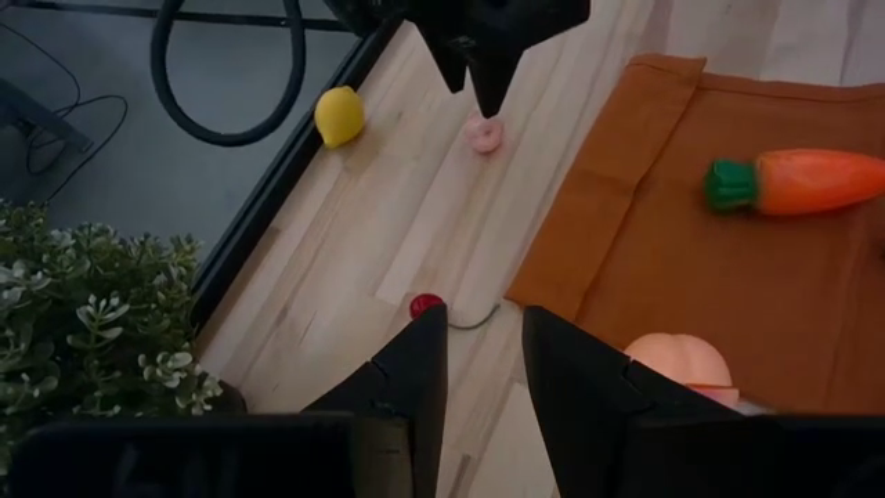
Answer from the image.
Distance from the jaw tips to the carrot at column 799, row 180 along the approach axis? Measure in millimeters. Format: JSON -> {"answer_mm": 153}
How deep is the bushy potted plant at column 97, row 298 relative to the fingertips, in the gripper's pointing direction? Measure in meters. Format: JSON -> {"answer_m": 0.081}
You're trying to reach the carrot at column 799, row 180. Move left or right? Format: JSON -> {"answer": "right"}
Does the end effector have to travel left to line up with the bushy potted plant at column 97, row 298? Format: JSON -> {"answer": true}
